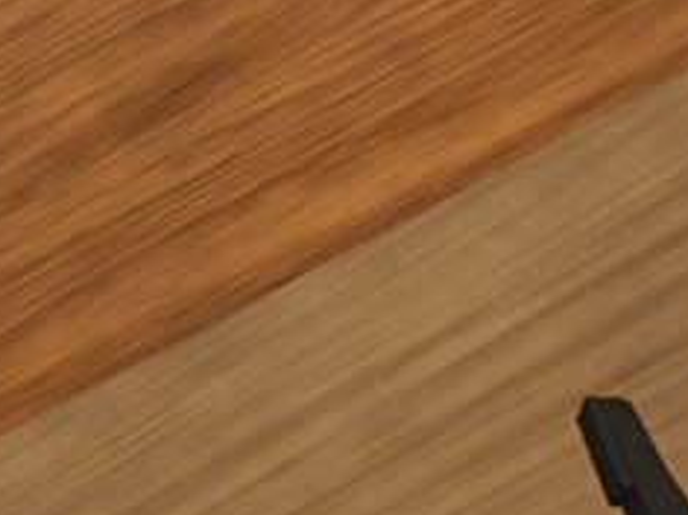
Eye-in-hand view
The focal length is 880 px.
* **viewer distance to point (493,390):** 239 millimetres
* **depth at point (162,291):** 255 millimetres
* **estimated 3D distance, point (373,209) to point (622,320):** 70 millimetres
